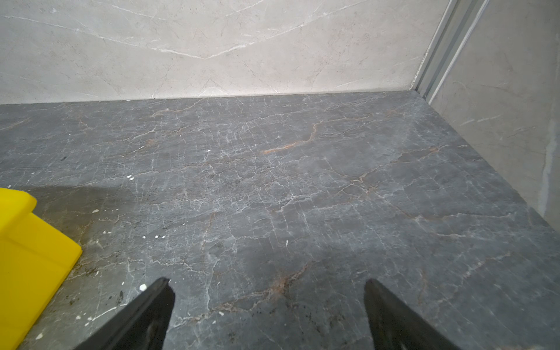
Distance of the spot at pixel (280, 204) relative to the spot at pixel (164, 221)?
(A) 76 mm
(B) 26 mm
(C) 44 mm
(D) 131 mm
(D) 131 mm
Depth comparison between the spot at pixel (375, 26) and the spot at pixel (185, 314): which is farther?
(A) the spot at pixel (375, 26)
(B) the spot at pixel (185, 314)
(A) the spot at pixel (375, 26)
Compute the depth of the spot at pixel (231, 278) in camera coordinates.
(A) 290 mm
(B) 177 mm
(B) 177 mm
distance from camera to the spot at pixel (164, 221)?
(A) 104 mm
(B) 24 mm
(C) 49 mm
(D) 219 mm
(D) 219 mm
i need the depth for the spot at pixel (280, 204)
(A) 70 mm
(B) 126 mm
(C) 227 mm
(C) 227 mm
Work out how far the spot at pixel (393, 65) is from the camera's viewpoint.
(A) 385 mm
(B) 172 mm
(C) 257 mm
(A) 385 mm
